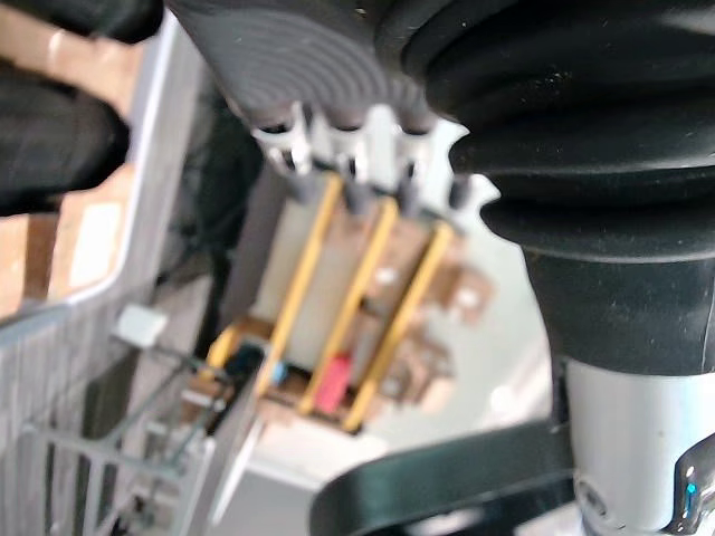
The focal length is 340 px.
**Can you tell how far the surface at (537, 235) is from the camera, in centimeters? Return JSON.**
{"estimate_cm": 7}

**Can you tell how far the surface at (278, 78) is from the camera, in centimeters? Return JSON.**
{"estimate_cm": 9}

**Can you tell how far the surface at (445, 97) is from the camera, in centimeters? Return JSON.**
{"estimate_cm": 7}

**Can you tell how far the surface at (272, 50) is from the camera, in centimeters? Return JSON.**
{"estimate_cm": 8}

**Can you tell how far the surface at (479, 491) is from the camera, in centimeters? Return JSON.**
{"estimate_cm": 12}

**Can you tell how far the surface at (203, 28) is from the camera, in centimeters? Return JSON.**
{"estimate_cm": 7}

